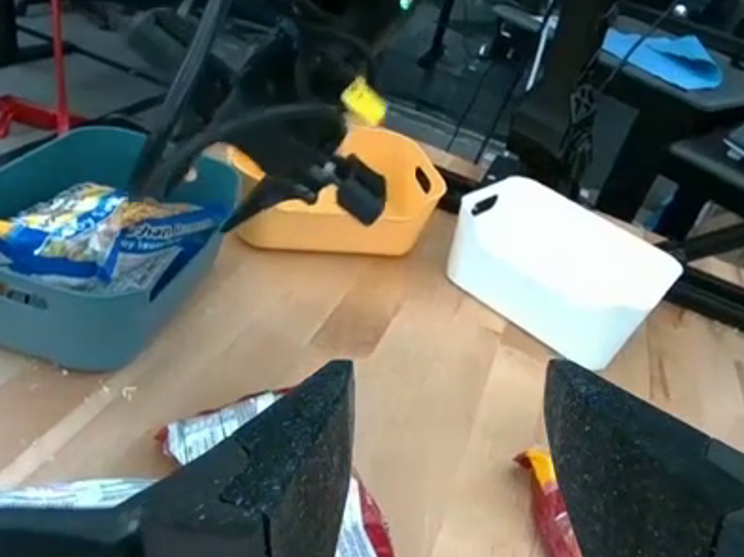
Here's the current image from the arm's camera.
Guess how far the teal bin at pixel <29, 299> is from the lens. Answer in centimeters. Depth: 36.8 centimeters.
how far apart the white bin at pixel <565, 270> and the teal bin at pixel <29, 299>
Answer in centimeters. Looks like 41.7 centimeters.
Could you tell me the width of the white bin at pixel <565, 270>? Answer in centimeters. The white bin at pixel <565, 270>: about 19.4 centimeters.
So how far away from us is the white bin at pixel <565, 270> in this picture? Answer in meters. Roughly 0.548 meters.
